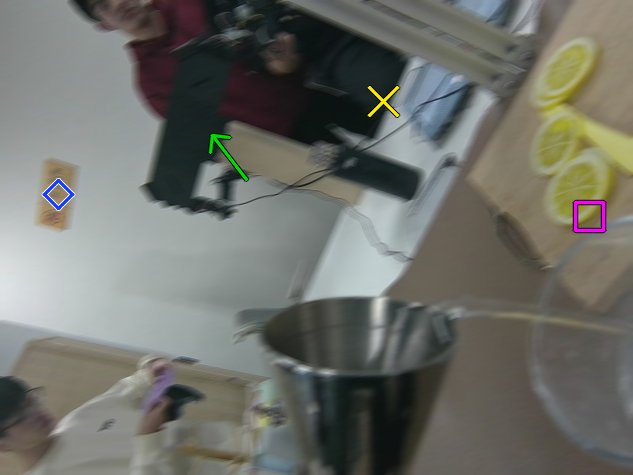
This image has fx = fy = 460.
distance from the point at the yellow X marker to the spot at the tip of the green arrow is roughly 0.5 metres
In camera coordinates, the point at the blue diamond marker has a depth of 2.5 metres.
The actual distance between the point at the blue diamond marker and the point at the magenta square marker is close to 2.7 metres.
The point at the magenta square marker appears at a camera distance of 0.4 metres.
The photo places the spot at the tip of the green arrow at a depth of 1.1 metres.
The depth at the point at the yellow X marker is 1.3 metres.
